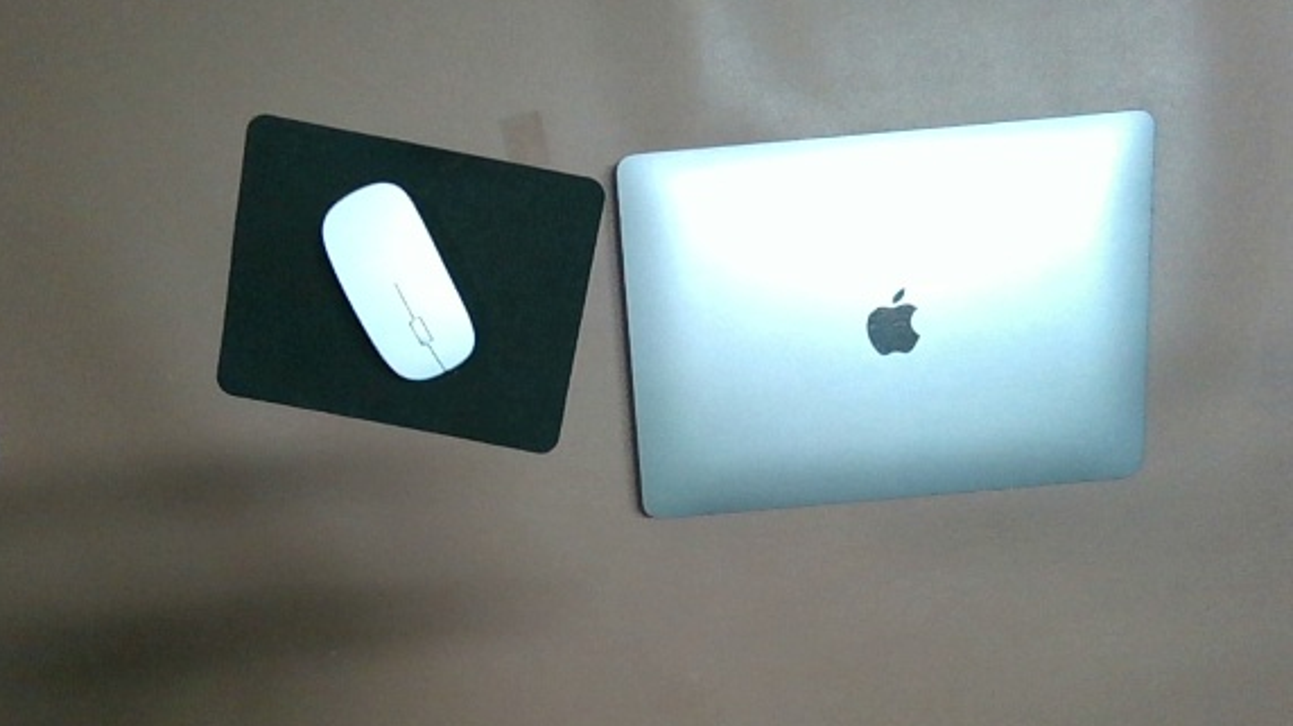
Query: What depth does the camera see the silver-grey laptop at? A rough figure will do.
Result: 51 cm
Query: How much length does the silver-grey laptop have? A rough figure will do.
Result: 30 cm
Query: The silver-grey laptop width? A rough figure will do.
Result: 21 cm
